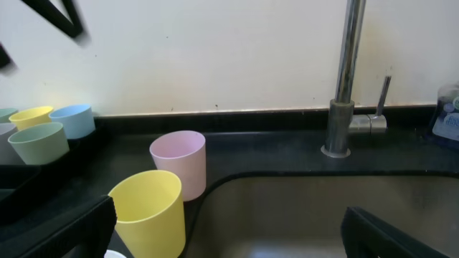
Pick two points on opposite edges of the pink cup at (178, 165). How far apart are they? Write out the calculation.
Actual span ≈ 6.5 cm
Opposite edges: (156, 165), (205, 165)
Span in the image = 205 - 156 = 49 px
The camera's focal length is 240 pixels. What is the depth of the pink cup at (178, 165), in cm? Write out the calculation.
Depth = focal length * actual span / span in the image = 240 * 6.5 / 49 = 31.8 cm
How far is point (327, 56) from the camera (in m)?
0.439
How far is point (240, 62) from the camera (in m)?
0.457
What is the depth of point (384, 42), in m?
0.429
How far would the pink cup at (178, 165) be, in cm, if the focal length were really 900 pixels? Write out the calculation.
Depth = focal length * actual span / span in the image = 900 * 6.5 / 49 = 119.4 cm
